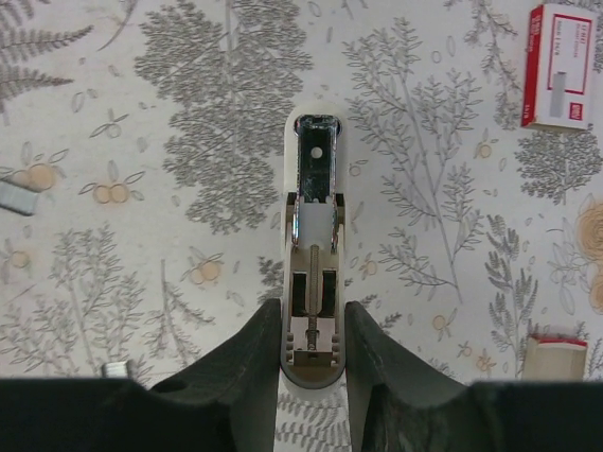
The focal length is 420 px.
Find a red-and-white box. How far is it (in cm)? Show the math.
Position in the image: (562, 31)
Edge pixels: (526, 65), (592, 68)
Size in the image = √((592 - 526)² + (68 - 65)²) = 66 px
Actual size ≈ 4.0 cm
Depth = focal length × actual size / size in the image = 420 × 4.0 / 66 = 25.5 cm
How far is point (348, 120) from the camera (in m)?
0.232
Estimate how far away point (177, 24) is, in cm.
21.1
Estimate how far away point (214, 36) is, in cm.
21.5
